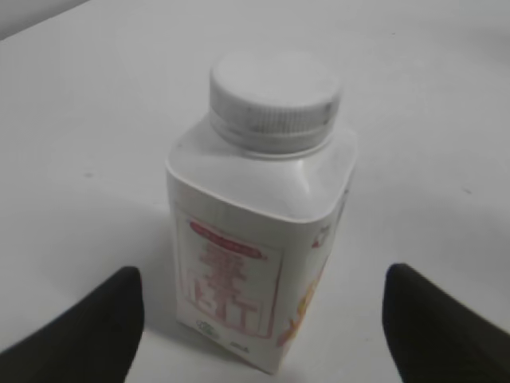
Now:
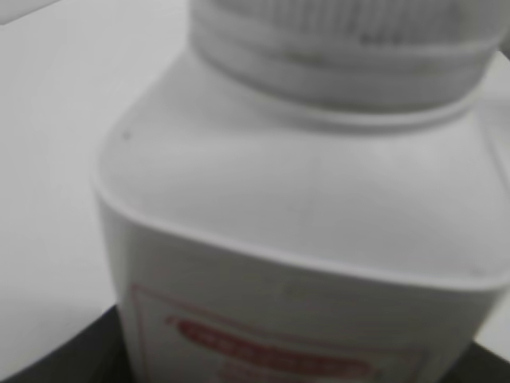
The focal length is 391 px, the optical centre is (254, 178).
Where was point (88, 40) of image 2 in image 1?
out of view
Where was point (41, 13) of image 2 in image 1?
out of view
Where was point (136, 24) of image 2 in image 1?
out of view
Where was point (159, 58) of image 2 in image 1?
out of view
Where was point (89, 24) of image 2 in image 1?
out of view
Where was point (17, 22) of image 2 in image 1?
out of view
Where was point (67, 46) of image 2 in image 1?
out of view
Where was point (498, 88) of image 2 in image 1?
out of view
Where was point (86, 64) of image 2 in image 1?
out of view
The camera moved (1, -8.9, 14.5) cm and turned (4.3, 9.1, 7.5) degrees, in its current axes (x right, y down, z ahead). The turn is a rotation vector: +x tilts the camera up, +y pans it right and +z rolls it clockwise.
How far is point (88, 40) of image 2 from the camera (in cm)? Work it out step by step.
In image 1: out of view, so can't triangulate
Estimated depth: about 37.4 cm
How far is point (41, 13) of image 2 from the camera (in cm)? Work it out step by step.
In image 1: out of view, so can't triangulate
Estimated depth: about 40.8 cm
